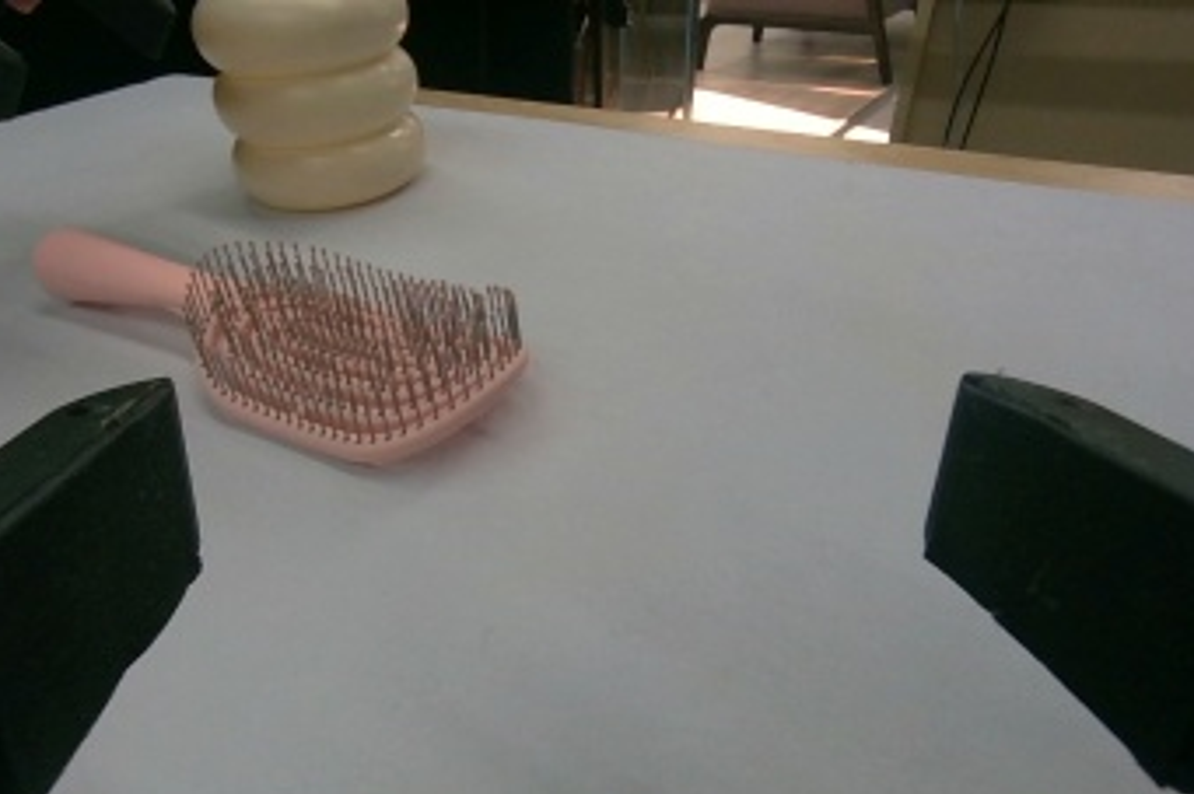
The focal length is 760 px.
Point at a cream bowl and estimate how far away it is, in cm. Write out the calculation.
Position in the image: (313, 106)
Edges: (215, 104), (411, 104)
Size in pixels = 411 − 215 = 196 px
Physical size ≈ 9.6 cm
Depth = focal length × physical size / size in pixels = 760 × 9.6 / 196 = 37.2 cm
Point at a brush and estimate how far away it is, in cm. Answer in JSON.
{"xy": [344, 344], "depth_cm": 25.1}
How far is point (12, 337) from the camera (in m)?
0.313
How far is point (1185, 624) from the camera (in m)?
0.066
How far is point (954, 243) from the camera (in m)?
0.303
